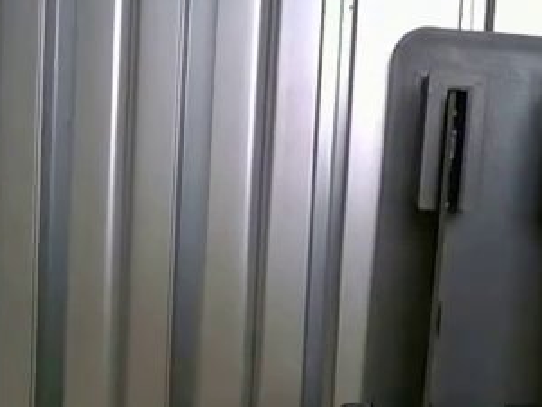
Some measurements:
* **the point at <96, 161> z distance from camera:** 21.6 cm
* **the point at <65, 71> distance from lens:** 21.9 cm
* **the point at <298, 386> depth from viewpoint:** 20.9 cm
* **the point at <96, 161> → the point at <530, 393> length:** 14.2 cm
* **distance the point at <510, 80> to the point at <117, 51>:** 11.3 cm
* **the point at <298, 386> → the point at <65, 71> length:** 11.5 cm
* **the point at <530, 393> distance to camera:** 19.2 cm
* **the point at <510, 80> distance from lens:** 19.0 cm
